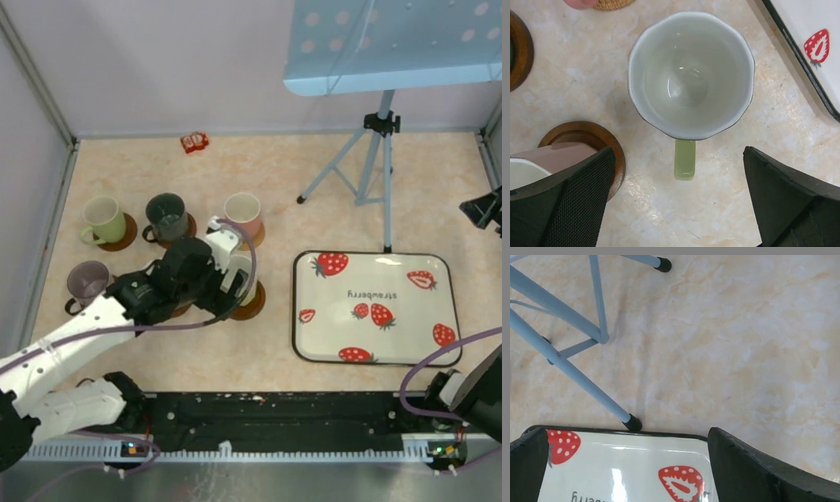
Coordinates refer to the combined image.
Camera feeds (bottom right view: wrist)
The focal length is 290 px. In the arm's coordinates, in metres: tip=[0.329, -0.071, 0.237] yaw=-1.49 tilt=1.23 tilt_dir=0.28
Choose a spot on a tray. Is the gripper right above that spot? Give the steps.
Tray: pixel (646, 462)
Going straight down, the gripper lands at: (720, 463)
Offset right in the image ≈ -0.096 m
Offset up in the image ≈ 0.004 m
Image right, in the arm's axes = (cos(yaw), sin(yaw)) = (cos(-1.49), sin(-1.49)) = (0.081, -0.997)
Image up, in the arm's axes = (-sin(yaw), cos(yaw)) = (0.997, 0.081)
Move = offset right × image right + offset up × image up = -0.096 × (0.081, -0.997) + 0.004 × (0.997, 0.081) = (-0.004, 0.096) m
Target = tip + move = (0.329, -0.071) + (-0.004, 0.096) = (0.325, 0.025) m
Distance to move = √((-0.004)² + 0.096²) = 0.096 m
Lined up (within 0.02 m)? 0.096 ≥ 0.02, so no
